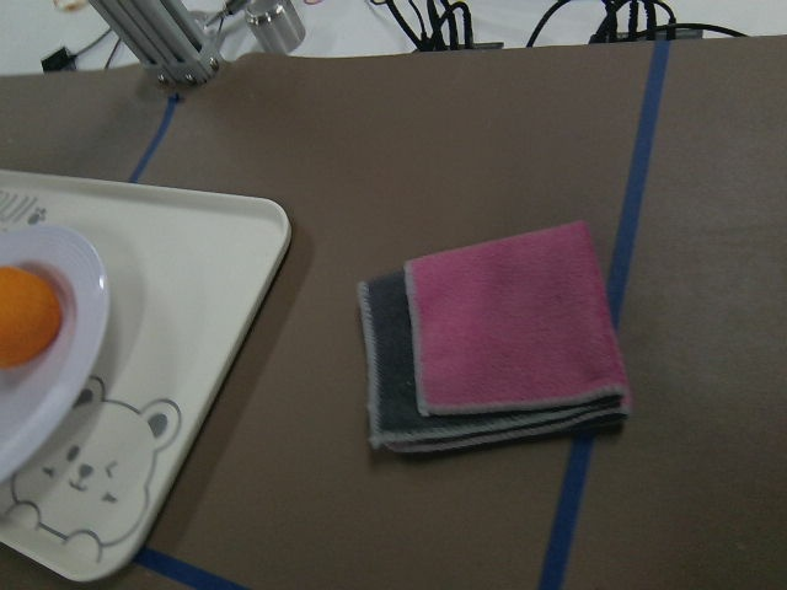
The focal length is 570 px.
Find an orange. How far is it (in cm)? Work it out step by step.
Location: (28, 300)
Edges: (30, 273), (30, 359)
Size in pixels = 359 - 273 = 86 px
Real size ~ 6.5 cm
Distance = focal length * real size / size in pixels = 570 * 6.5 / 86 = 43.1 cm
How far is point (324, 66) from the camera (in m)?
0.509
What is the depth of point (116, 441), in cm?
39.1
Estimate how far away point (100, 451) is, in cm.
39.2
